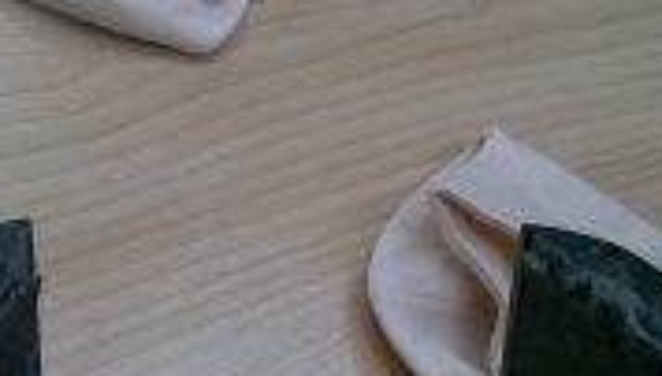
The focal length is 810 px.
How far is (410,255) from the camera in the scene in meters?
0.189

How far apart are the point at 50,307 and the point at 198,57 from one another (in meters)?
0.095

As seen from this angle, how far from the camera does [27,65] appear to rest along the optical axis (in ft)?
0.628

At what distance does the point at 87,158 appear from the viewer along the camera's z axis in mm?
177

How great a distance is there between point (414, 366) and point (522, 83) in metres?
0.135

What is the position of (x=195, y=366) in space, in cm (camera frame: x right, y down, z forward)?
(-2.6, 3.4, 15.0)

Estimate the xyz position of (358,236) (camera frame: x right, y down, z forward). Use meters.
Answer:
(0.006, 0.012, 0.195)

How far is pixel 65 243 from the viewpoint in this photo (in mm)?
158

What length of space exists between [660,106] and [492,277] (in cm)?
14.9

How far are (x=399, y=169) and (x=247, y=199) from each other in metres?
0.048

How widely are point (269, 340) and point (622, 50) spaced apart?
21.1 cm

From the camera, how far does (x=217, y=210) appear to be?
7.17 inches

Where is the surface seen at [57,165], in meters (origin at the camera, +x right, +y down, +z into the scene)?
(-0.060, -0.005, 0.172)

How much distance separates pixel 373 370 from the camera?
0.550 feet

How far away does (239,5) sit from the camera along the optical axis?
0.234m

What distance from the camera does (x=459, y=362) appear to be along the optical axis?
0.169 m

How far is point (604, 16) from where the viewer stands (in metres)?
0.334
